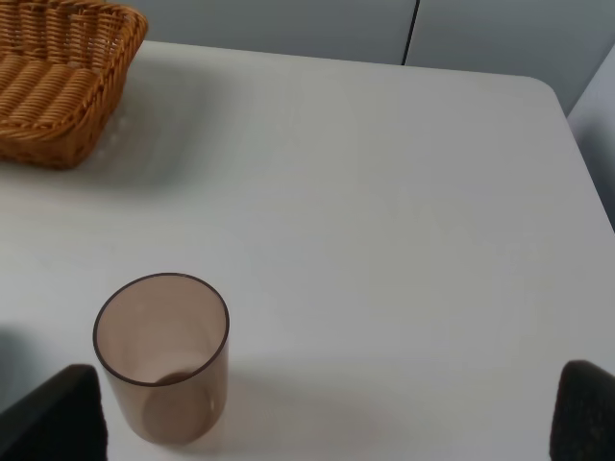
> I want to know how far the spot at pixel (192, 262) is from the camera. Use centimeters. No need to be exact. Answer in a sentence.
Along the camera's viewing axis, the spot at pixel (192, 262) is 45 centimeters out.
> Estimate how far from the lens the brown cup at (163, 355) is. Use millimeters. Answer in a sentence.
The distance from the camera to the brown cup at (163, 355) is 384 millimeters.
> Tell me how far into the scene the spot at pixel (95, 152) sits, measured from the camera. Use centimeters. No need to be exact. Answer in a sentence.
The spot at pixel (95, 152) lies at roughly 53 centimeters from the camera.
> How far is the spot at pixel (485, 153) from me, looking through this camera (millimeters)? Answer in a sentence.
In this image, the depth of the spot at pixel (485, 153) is roughly 577 millimeters.
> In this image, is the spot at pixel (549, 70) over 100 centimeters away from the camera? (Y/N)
N
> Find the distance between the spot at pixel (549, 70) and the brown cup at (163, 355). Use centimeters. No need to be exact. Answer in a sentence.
Between the spot at pixel (549, 70) and the brown cup at (163, 355), the distance is 63 centimeters.
